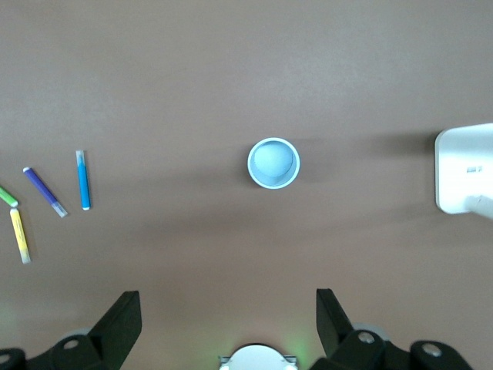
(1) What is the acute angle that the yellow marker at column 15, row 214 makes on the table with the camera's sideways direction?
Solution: 88 degrees
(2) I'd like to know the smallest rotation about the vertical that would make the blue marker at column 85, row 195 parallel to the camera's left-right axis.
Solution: 89 degrees
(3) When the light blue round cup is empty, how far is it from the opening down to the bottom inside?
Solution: 91 millimetres
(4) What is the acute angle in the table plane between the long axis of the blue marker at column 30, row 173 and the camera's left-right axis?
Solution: 55 degrees
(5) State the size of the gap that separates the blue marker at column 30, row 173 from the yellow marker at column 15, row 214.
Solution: 80 millimetres
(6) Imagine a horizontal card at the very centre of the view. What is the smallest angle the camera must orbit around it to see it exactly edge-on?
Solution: 76 degrees
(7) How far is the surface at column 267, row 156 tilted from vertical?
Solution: 86 degrees
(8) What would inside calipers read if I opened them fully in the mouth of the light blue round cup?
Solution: 82 millimetres
